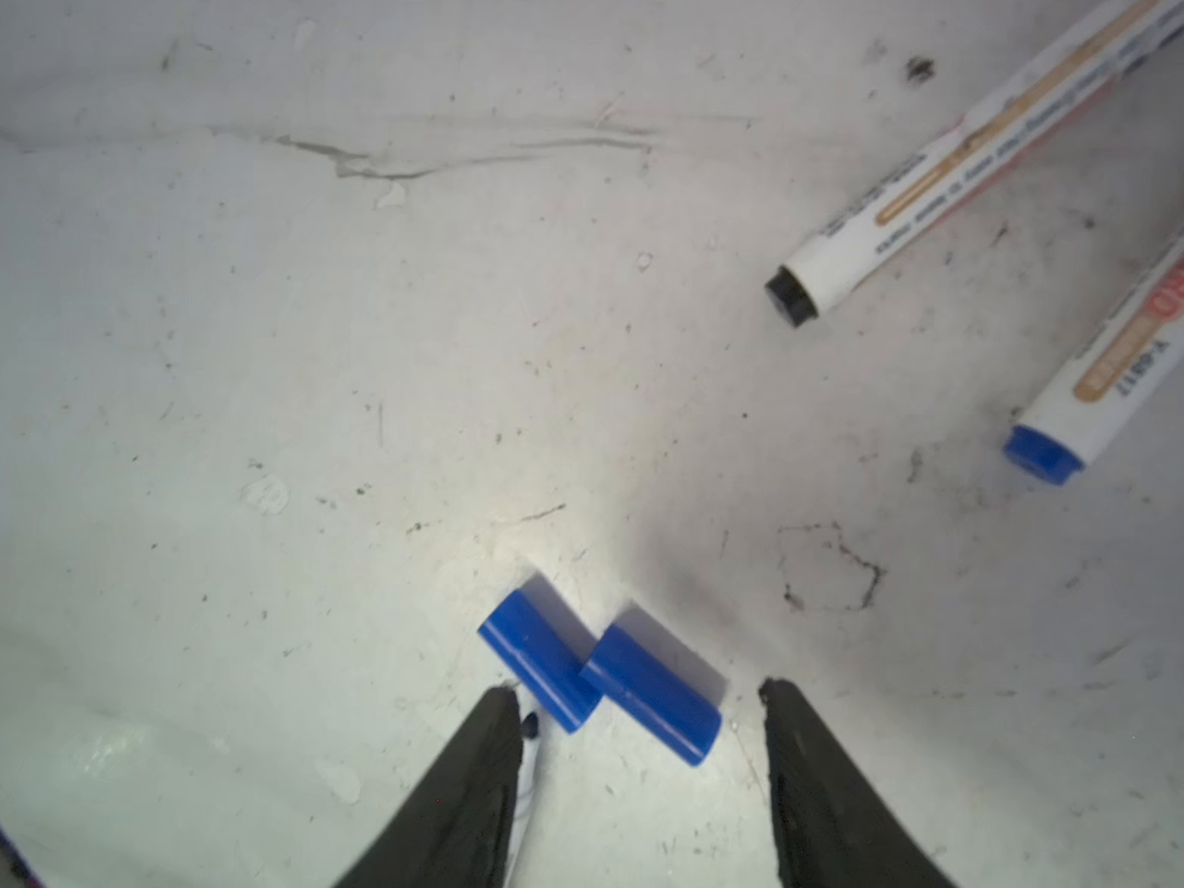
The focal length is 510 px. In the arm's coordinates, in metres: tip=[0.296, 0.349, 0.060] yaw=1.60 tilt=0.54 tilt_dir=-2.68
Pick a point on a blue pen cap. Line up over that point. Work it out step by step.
Blue pen cap: pixel (1030, 449)
Going straight down, the gripper lands at: (663, 630)
Error right in the image ≈ 0.077 m
Error up in the image ≈ 0.045 m
Image right, in the arm's axes = (cos(yaw), sin(yaw)) = (cos(1.60), sin(1.60)) = (-0.029, 1.000)
Image up, in the arm's axes = (-sin(yaw), cos(yaw)) = (-1.000, -0.029)
Move = error right × image right + error up × image up = 0.077 × (-0.029, 1.000) + 0.045 × (-1.000, -0.029) = (-0.047, 0.076) m
Goal = tip + move = (0.296, 0.349) + (-0.047, 0.076) = (0.249, 0.425) m
Length of the move = √((-0.047)² + 0.076²) = 0.089 m
Already lined up (within 0.02 m)? 0.089 ≥ 0.02, so no
